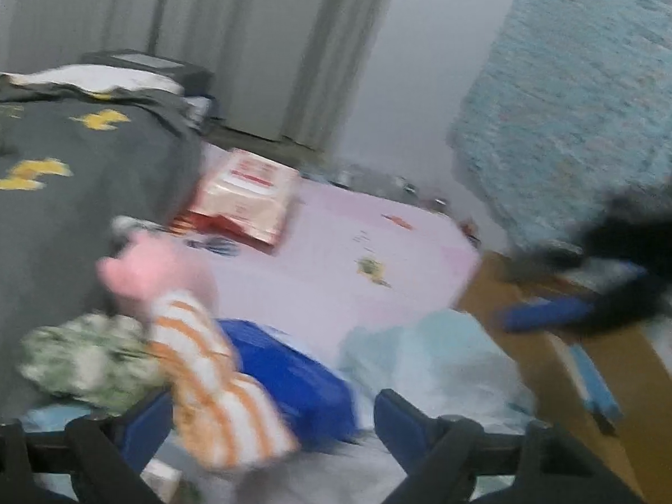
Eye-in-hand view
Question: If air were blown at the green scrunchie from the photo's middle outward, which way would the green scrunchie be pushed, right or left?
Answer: Left

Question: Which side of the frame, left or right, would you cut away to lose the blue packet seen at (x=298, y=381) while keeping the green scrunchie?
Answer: Right

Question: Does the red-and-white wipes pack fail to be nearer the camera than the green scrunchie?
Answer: Yes

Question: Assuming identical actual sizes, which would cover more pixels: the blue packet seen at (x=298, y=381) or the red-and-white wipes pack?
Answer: The blue packet

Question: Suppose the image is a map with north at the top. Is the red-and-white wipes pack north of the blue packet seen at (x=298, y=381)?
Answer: Yes

